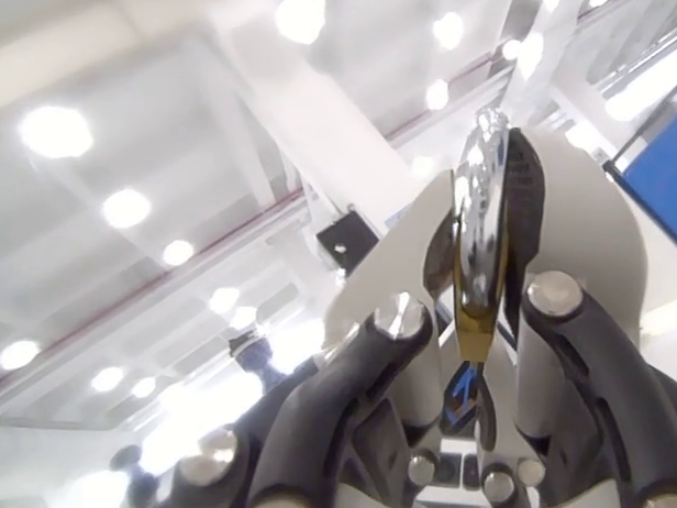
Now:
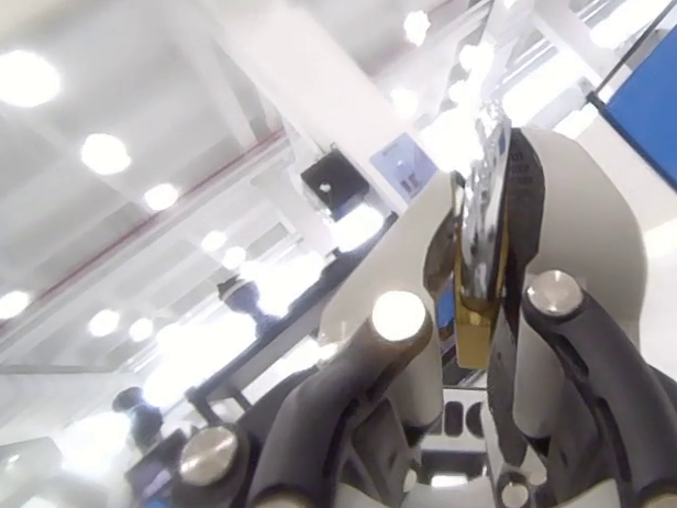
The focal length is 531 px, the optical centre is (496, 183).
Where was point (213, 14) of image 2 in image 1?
[244, 77]
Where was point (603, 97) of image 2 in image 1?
[620, 166]
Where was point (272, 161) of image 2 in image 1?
[288, 221]
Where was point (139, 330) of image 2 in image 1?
[142, 388]
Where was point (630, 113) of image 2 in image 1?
[646, 183]
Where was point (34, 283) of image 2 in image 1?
[43, 334]
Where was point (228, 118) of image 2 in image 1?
[249, 177]
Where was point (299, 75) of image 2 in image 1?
[322, 137]
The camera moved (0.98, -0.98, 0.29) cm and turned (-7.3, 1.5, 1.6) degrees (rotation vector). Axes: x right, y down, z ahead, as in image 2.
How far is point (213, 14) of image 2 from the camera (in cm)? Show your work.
In image 1: (244, 77)
Lens distortion: small
Corrected for the turn = (244, 77) rotated by (7.3, -1.5, -1.6) degrees = (214, 10)
Shift in y = 10 - 14 = -4 px, too small to triangulate
Depth ≈ 318.5 cm
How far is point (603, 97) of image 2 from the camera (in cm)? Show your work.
In image 1: (620, 166)
Lens distortion: small
Corrected for the turn = (620, 166) rotated by (7.3, -1.5, -1.6) degrees = (605, 95)
Shift in x = 605 - 603 = 2 px, too small to triangulate
Depth ≈ 316.0 cm
